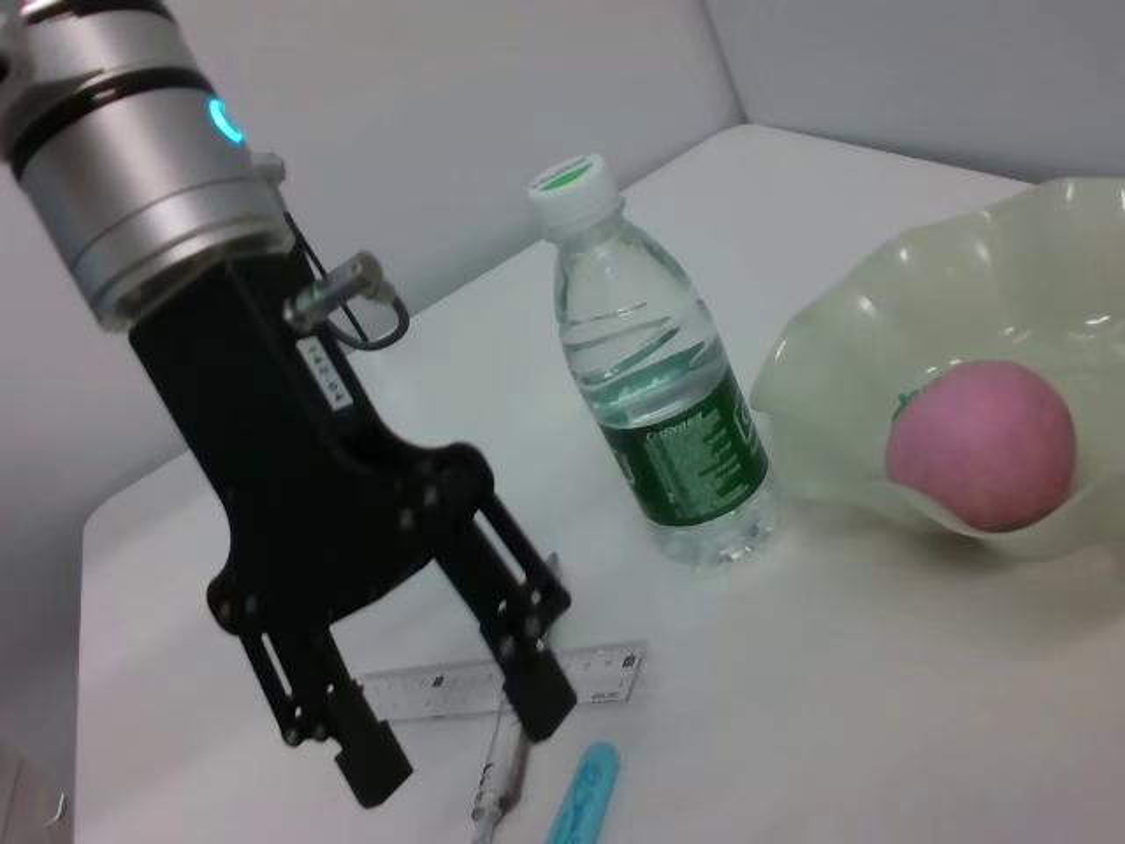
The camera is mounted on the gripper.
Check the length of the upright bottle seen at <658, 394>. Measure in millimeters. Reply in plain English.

The object referred to as the upright bottle seen at <658, 394> is roughly 179 mm long.

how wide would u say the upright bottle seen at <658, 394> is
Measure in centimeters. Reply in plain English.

To grasp the upright bottle seen at <658, 394>, the gripper must open about 5.9 cm.

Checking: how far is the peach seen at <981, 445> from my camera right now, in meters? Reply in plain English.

In camera coordinates, the peach seen at <981, 445> has a depth of 0.373 m.

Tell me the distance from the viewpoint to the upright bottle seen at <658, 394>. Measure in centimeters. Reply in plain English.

The estimated depth of the upright bottle seen at <658, 394> from the camera is 40.7 cm.

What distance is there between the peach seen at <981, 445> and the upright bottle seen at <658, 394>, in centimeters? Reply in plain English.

A string stretched from the peach seen at <981, 445> to the upright bottle seen at <658, 394> would measure 11.6 cm.

